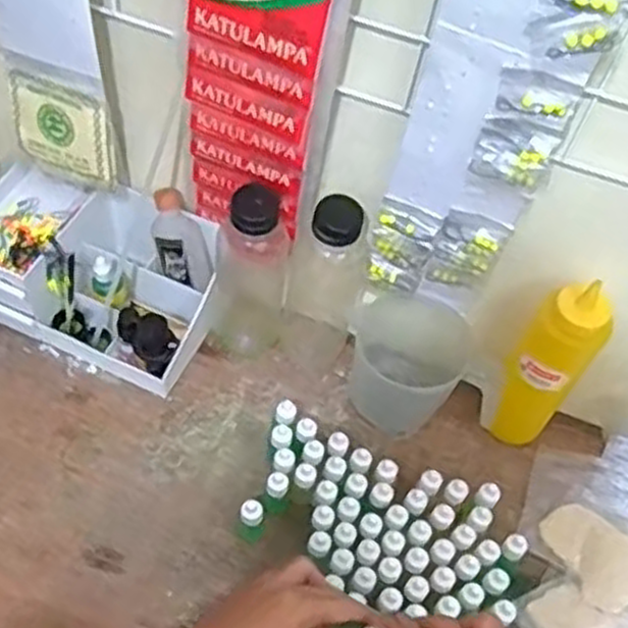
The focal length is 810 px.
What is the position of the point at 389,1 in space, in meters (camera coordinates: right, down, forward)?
(0.049, -0.203, 0.552)

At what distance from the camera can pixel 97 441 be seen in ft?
2.384

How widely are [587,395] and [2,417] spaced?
0.542m

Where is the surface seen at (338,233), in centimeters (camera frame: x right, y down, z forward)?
(2.0, -6.4, 66.7)

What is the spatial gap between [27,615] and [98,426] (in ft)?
0.587

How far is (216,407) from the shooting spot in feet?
2.495

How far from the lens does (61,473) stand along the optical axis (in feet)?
2.311

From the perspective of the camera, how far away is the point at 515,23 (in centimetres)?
49.6

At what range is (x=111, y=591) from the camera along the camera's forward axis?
65.2 centimetres

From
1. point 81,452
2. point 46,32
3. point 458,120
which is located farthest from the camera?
point 81,452

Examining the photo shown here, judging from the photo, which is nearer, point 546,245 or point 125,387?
point 546,245

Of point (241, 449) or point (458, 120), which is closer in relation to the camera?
point (458, 120)

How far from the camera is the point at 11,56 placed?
66.5cm

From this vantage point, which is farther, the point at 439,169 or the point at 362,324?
the point at 362,324

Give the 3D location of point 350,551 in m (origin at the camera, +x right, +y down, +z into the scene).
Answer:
(0.029, 0.193, 0.648)

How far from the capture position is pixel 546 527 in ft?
2.355

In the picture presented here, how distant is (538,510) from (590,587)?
8.2cm

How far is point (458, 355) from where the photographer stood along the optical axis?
2.445 ft

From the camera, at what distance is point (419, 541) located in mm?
660

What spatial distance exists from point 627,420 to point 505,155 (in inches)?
12.42

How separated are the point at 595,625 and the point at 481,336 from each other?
25.9 cm

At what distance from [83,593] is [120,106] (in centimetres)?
41.7

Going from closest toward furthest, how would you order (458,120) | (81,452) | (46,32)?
(458,120)
(46,32)
(81,452)
